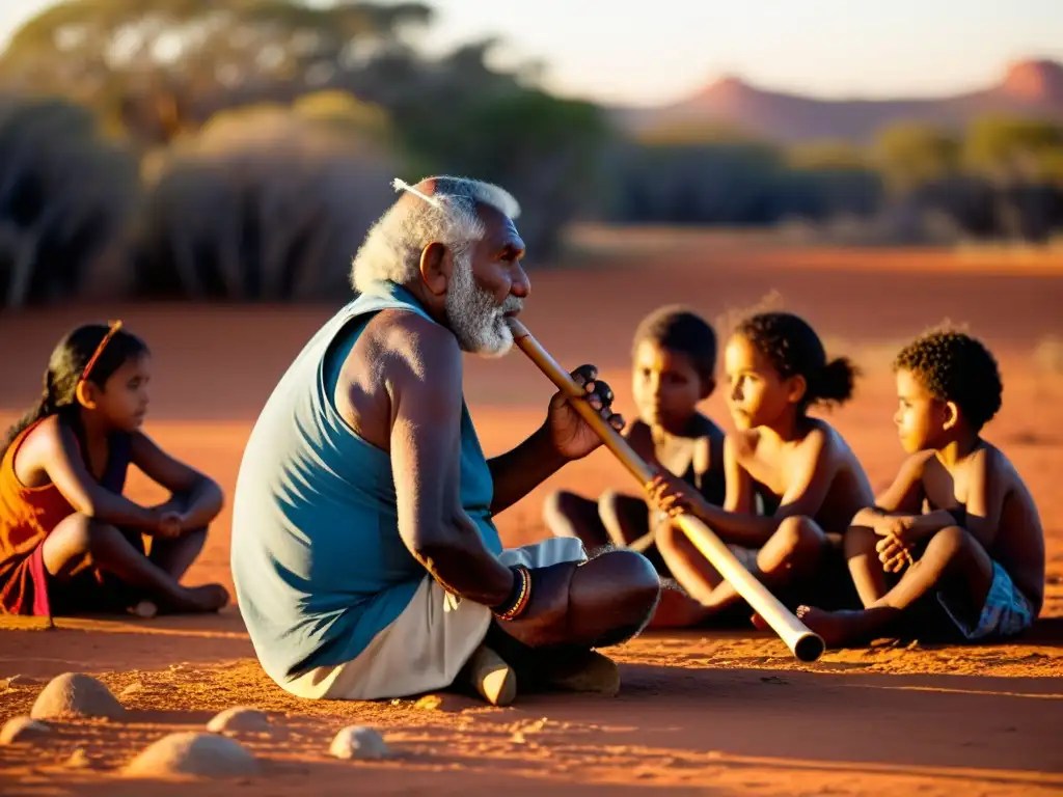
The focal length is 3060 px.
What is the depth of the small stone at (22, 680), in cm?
868.0
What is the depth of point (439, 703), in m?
7.703
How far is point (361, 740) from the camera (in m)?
6.539
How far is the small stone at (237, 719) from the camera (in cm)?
696.1
